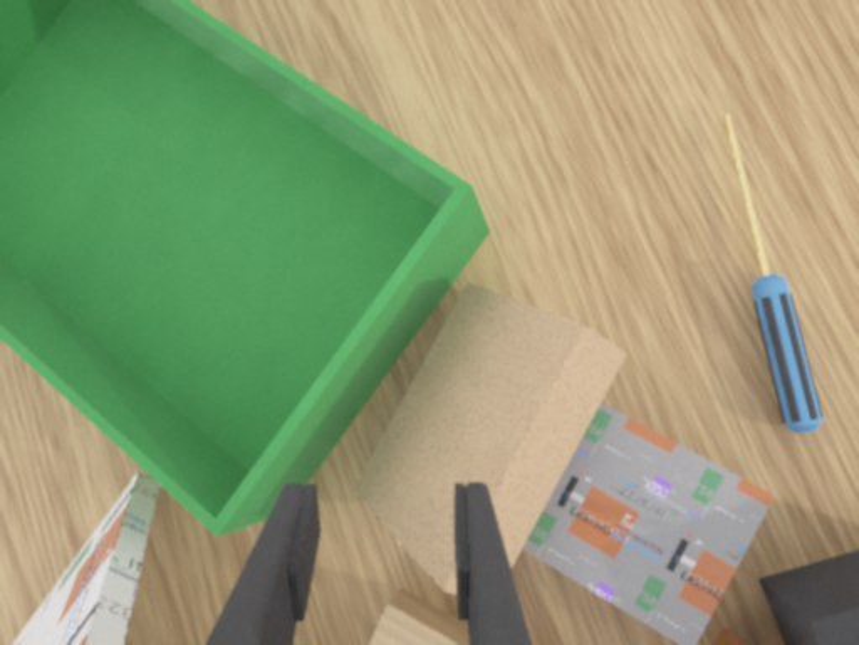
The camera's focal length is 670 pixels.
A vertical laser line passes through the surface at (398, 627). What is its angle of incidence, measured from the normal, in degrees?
0
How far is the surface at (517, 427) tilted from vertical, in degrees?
49
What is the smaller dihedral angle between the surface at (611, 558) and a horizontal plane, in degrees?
0
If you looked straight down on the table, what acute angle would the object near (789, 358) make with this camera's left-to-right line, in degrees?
81
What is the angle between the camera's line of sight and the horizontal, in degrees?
76
